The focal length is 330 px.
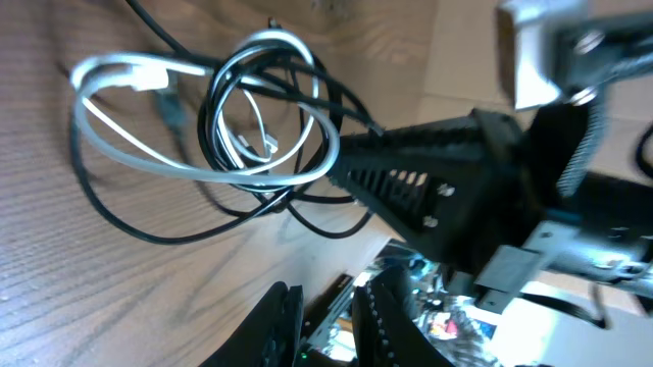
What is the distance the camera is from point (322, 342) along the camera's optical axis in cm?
52.2

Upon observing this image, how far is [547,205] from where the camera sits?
0.419ft

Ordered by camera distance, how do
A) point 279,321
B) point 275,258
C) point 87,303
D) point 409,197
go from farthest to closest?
1. point 275,258
2. point 87,303
3. point 409,197
4. point 279,321

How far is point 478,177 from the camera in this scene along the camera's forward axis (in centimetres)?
14.5

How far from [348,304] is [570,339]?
3.656 metres

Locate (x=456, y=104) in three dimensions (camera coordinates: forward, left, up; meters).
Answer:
(0.807, -0.312, 0.194)

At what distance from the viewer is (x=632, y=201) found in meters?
0.150

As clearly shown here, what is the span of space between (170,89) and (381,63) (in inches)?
15.73

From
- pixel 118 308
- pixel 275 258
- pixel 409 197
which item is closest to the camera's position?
pixel 409 197

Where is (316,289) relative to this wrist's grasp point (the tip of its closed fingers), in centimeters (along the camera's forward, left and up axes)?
(43.7, 1.8, -13.5)

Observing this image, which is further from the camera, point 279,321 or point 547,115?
point 547,115

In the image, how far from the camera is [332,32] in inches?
15.00

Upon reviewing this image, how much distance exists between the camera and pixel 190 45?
0.734 ft

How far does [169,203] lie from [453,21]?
0.767 meters

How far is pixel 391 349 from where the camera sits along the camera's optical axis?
0.202 ft

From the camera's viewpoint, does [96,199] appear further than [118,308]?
No

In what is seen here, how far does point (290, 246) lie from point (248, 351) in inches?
14.40

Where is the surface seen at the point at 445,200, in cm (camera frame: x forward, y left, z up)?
(15.9, -5.6, -0.8)

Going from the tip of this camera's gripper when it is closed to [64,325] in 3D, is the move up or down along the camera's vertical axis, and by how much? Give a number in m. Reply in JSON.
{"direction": "down", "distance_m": 0.050}

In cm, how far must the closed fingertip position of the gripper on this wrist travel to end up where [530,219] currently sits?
9.1

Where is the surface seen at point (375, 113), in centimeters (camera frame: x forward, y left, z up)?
(57.7, -8.2, 12.3)

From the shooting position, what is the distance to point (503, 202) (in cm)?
14.9

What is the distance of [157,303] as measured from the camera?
0.828 ft

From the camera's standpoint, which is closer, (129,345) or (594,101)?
(594,101)

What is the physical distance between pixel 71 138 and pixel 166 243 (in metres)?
0.100

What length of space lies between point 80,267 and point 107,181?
0.053 metres

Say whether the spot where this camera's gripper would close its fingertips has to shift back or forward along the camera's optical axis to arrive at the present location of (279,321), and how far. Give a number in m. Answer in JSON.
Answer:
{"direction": "back", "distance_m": 0.020}
